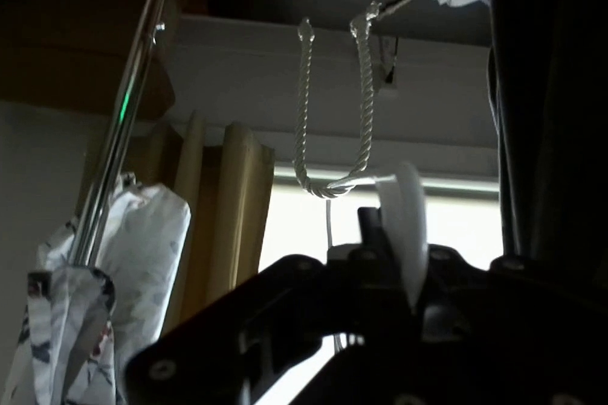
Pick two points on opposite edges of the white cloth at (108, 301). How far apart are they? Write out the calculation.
Actual size ≈ 12.3 cm
Opposite edges: (28, 281), (163, 316)
Size in pixels = √((163 - 28)² + (316 - 281)²) = 139 px
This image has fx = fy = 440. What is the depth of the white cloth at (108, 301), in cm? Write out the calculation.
Distance = focal length · actual size / size in pixels = 440 · 12.3 / 139 = 38.9 cm
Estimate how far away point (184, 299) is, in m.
1.152
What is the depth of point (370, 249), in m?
0.132
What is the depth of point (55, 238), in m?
0.479
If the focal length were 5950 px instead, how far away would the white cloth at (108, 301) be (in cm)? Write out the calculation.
Distance = focal length · actual size / size in pixels = 5950 · 12.3 / 139 = 526.5 cm
